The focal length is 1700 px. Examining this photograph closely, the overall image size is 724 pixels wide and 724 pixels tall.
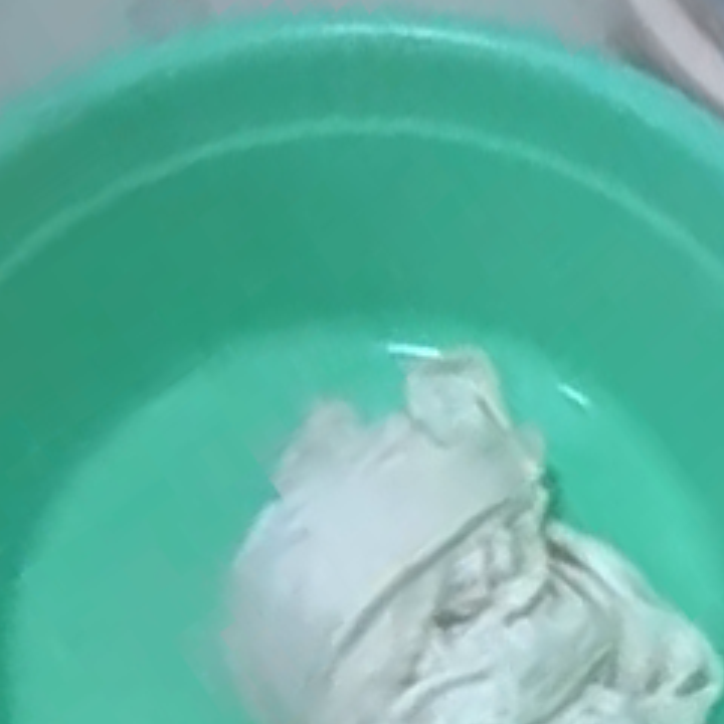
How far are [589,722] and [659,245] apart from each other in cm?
21.1

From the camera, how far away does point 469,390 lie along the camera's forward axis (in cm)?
74.1

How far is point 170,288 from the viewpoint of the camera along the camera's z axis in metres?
0.69

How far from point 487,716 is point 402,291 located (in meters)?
0.21

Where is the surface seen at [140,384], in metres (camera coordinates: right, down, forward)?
(-0.090, 0.010, 0.708)

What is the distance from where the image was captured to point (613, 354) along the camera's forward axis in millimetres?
747

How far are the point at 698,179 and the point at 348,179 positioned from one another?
15.0cm

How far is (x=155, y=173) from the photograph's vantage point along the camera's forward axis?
66.6 cm

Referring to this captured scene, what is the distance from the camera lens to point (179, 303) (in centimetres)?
70.0

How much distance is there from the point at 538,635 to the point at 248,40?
245 millimetres

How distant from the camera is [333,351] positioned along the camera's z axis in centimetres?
73.3

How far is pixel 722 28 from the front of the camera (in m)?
0.72

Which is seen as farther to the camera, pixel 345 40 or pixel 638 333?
pixel 638 333

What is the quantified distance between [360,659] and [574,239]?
0.21 meters

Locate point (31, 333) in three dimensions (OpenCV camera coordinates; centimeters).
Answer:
(-12.7, -1.0, 67.4)

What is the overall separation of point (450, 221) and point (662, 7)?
4.83 inches

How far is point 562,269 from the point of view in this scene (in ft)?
2.39

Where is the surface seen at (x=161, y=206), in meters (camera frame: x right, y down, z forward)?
(-0.077, -0.059, 0.676)

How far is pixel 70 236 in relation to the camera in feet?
2.18
